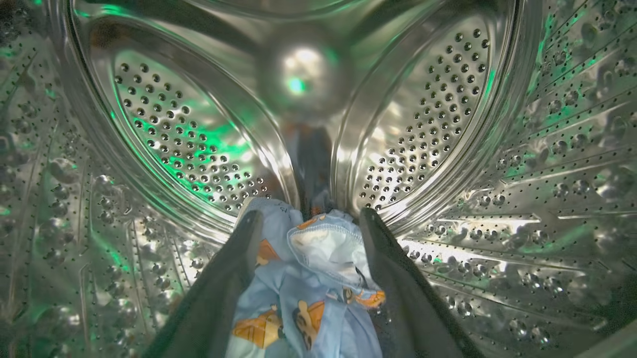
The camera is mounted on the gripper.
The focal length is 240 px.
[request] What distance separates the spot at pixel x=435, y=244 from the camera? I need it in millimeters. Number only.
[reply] 335
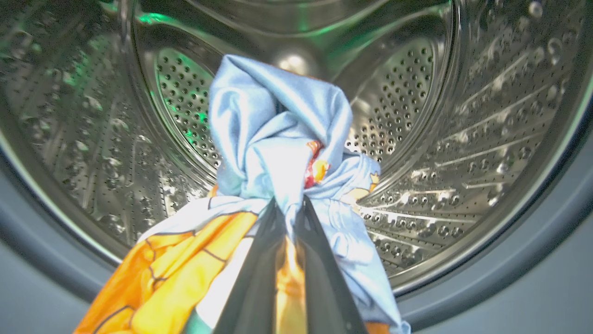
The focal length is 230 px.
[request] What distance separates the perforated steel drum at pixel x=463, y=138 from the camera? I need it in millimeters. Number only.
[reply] 336
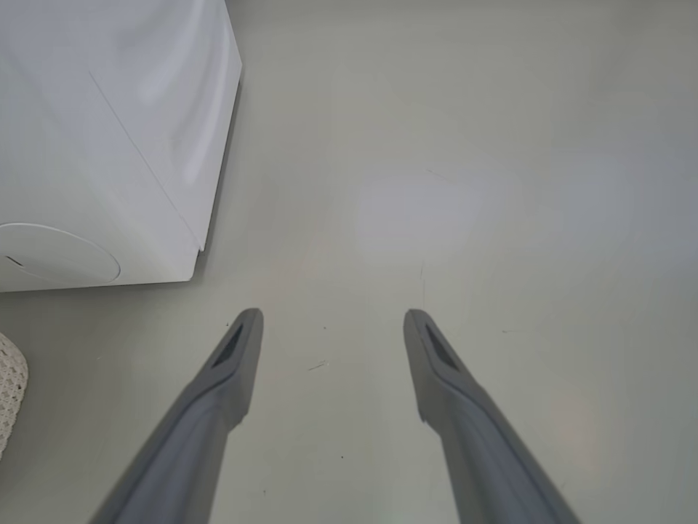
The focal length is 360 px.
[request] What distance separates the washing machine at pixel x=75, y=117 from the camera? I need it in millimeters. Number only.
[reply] 203
